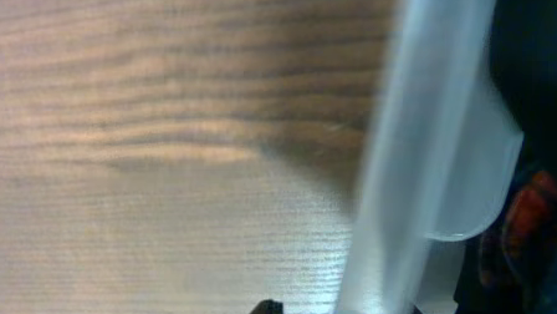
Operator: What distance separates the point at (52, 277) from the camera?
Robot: The depth is 8.9 in.
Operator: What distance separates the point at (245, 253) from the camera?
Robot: The depth is 7.8 in.
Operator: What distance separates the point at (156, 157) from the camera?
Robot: The depth is 8.2 in.
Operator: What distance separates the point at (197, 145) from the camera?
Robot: The depth is 8.0 in.
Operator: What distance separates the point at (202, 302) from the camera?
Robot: The depth is 8.1 in.
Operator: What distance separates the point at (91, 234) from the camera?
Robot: The depth is 8.6 in.
